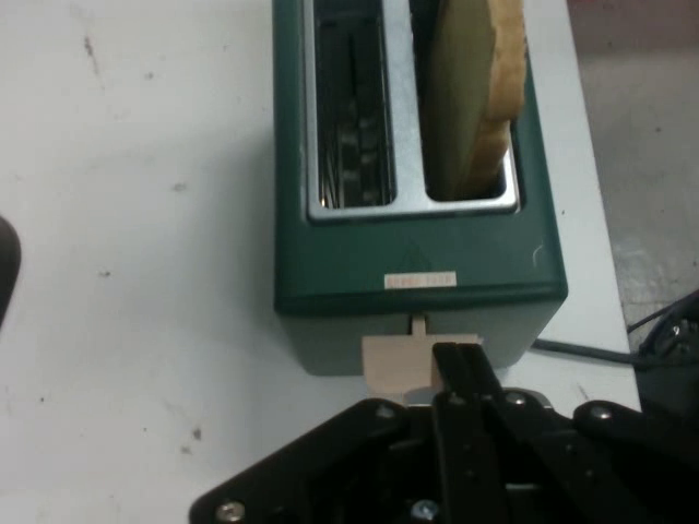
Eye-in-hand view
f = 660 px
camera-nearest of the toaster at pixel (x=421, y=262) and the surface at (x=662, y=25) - The toaster at pixel (x=421, y=262).
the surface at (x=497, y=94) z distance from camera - 26 centimeters.
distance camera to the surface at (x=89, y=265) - 46 centimeters.
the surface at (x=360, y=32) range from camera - 36 centimeters.
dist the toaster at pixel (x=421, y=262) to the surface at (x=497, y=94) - 7 centimeters.
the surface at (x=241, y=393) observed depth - 43 centimeters.
